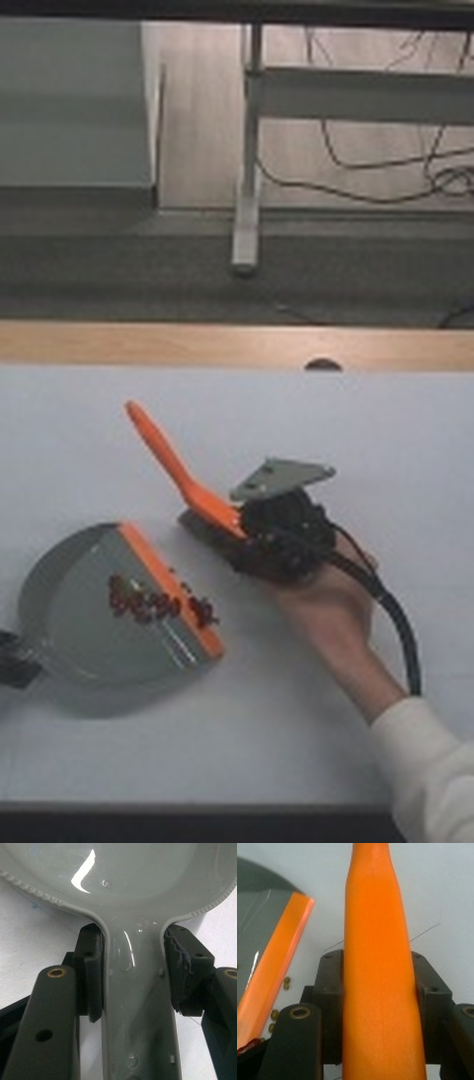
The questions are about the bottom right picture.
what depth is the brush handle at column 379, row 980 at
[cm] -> around 8.4 cm
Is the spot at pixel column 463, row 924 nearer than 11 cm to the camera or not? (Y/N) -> N
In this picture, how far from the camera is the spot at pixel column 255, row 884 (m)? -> around 0.205 m
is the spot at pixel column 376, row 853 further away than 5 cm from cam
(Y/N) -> Y
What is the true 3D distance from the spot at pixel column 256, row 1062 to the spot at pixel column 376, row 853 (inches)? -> around 4.1 in
